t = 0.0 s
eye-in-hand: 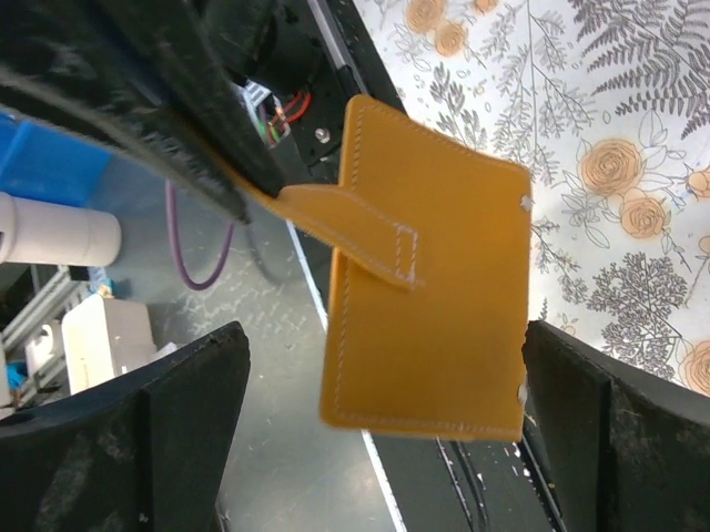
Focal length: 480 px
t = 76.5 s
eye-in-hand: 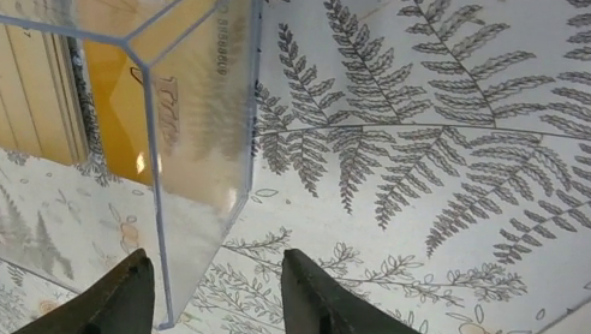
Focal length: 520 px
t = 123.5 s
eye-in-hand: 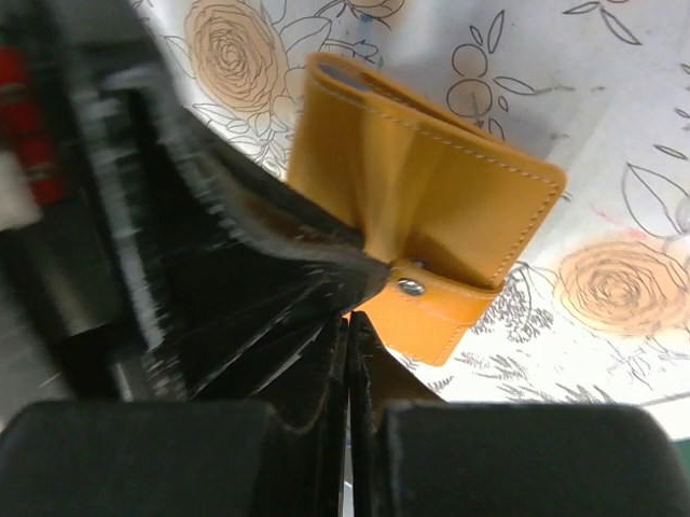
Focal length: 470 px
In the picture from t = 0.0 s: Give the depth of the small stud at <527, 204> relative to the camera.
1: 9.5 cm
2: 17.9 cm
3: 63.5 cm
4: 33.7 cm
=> 2: 17.9 cm
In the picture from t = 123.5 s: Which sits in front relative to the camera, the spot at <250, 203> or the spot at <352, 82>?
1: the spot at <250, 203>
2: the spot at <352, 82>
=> 1: the spot at <250, 203>
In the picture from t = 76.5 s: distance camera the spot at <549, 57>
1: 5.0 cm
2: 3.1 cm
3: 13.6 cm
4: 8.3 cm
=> 3: 13.6 cm
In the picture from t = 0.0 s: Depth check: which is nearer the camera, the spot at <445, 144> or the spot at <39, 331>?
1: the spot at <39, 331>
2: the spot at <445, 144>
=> 2: the spot at <445, 144>
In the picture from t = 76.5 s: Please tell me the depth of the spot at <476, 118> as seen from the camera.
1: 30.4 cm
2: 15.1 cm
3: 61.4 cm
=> 2: 15.1 cm
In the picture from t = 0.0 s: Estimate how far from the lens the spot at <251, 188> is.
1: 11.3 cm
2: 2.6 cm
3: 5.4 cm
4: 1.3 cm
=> 1: 11.3 cm
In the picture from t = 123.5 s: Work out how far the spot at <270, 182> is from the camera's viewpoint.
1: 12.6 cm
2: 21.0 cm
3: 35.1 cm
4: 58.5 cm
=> 1: 12.6 cm
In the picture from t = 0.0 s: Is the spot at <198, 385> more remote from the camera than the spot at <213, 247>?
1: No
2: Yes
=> 1: No
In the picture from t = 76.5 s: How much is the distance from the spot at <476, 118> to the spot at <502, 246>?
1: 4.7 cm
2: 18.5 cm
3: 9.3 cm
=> 1: 4.7 cm
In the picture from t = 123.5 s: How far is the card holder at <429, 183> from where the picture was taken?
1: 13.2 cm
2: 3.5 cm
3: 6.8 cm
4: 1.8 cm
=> 1: 13.2 cm
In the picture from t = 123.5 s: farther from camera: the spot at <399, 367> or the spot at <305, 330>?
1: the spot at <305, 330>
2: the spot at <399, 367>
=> 1: the spot at <305, 330>
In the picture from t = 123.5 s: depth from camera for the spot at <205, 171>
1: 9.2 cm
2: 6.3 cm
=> 2: 6.3 cm
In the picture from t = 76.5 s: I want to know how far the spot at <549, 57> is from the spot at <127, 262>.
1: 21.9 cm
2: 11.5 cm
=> 2: 11.5 cm
